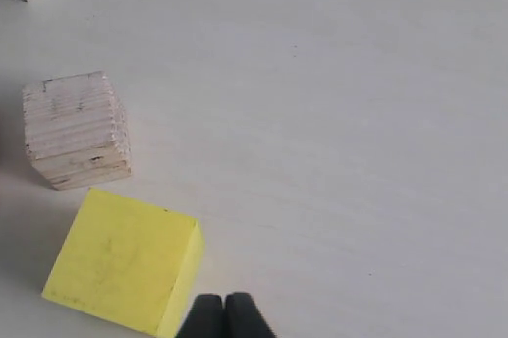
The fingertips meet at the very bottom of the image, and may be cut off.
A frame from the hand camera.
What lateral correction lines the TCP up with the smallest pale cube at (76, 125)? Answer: left 7.9 cm
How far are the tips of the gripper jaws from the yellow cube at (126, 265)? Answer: 12.4 cm
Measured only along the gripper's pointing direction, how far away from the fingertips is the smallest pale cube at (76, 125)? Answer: 17.0 cm
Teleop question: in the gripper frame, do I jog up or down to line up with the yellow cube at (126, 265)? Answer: down
